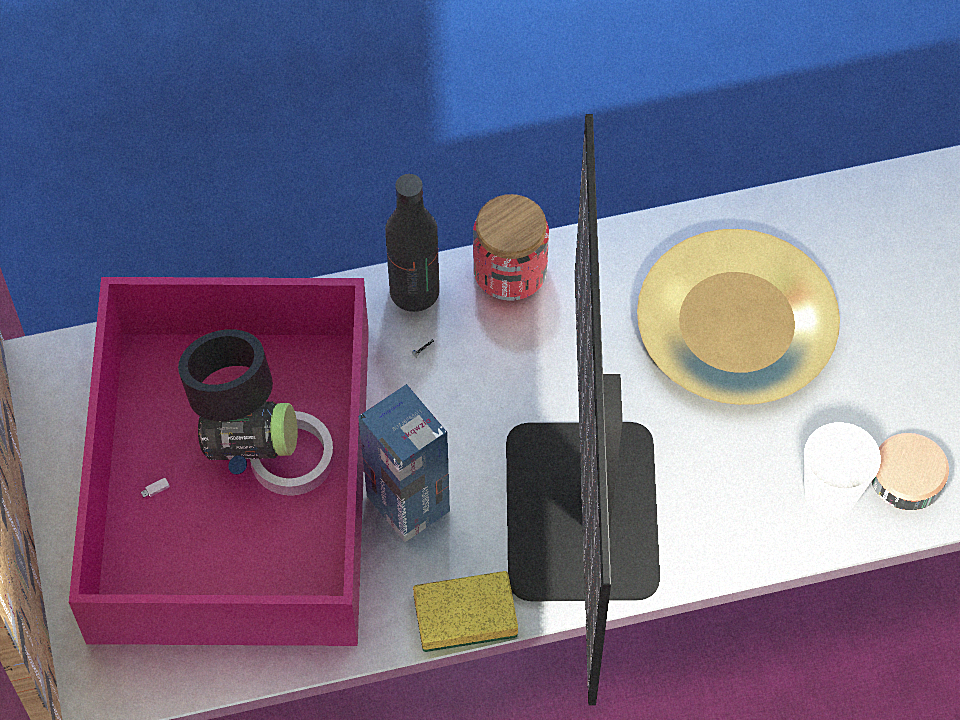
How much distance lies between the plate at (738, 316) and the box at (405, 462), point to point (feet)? 1.7 feet.
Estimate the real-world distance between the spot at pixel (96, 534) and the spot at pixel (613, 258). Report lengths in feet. 2.3 feet.
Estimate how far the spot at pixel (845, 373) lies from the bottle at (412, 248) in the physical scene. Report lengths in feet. 1.7 feet.
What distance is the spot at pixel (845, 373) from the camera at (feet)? 8.8 feet.
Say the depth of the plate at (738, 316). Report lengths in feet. 8.9 feet.
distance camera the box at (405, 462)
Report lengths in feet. 7.9 feet.
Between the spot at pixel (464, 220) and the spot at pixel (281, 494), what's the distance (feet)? 2.6 feet.
